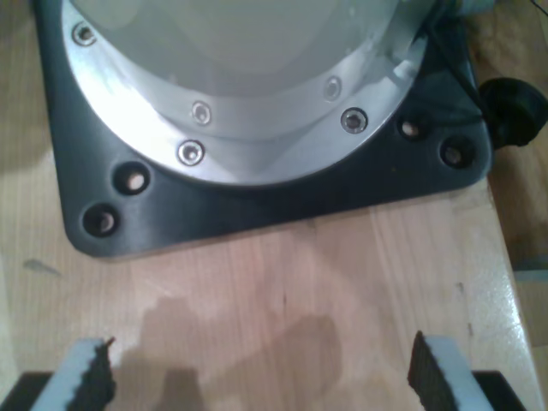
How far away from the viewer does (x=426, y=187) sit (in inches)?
7.00

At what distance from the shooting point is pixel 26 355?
17.6cm

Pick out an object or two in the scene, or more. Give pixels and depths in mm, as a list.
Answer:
- arm base plate [257,205]: 178 mm

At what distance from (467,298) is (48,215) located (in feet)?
0.480

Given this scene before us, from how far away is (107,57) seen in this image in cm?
17.3

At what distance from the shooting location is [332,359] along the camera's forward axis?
176 millimetres

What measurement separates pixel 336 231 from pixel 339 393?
0.054 metres

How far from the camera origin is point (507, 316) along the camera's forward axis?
17.8 centimetres

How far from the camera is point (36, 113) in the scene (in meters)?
0.187

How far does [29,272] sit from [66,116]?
5.5 cm

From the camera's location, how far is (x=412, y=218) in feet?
0.597

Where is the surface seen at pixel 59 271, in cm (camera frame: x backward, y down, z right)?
(-18.0, 2.1, -7.4)

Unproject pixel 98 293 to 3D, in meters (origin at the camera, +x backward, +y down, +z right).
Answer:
(-0.179, 0.029, -0.060)

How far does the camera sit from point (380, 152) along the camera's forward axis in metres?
0.179
